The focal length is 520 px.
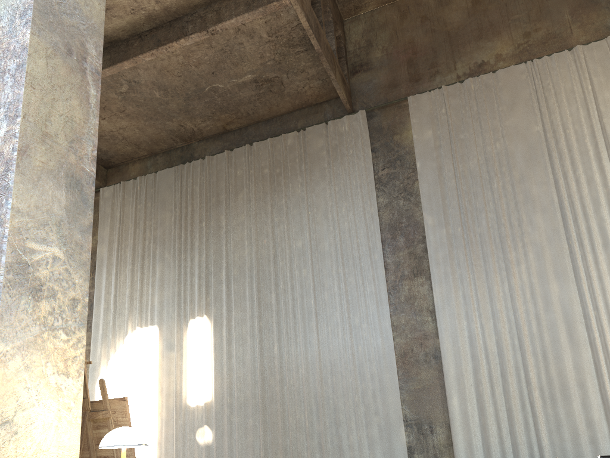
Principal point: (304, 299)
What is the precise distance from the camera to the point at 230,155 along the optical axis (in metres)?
13.2

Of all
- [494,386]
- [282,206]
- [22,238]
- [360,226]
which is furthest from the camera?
[282,206]

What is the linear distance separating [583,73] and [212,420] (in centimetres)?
1052

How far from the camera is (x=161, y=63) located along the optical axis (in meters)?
11.2

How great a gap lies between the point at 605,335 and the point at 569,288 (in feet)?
3.30

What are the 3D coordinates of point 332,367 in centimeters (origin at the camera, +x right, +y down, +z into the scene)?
(56, 140, 1081)

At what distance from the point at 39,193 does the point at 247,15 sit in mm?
7917

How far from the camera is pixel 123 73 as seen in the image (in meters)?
11.4

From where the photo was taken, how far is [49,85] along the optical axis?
326 centimetres

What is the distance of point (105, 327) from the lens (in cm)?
1334

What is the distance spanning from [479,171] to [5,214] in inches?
380

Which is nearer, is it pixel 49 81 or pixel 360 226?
pixel 49 81

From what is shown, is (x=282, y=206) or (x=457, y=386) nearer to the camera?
(x=457, y=386)

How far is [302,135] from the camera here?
12577mm

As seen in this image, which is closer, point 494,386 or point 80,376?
point 80,376

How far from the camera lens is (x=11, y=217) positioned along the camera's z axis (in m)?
2.83

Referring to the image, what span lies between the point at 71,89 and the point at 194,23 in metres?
7.52

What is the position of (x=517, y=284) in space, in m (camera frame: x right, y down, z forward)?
(4.01, -0.30, 9.89)

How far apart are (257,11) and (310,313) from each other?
19.3 feet

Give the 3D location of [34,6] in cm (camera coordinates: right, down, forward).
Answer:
(-168, -181, 324)

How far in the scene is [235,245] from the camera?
12441mm

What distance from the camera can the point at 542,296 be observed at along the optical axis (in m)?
9.66

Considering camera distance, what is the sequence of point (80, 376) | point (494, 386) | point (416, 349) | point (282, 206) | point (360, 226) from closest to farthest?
1. point (80, 376)
2. point (494, 386)
3. point (416, 349)
4. point (360, 226)
5. point (282, 206)
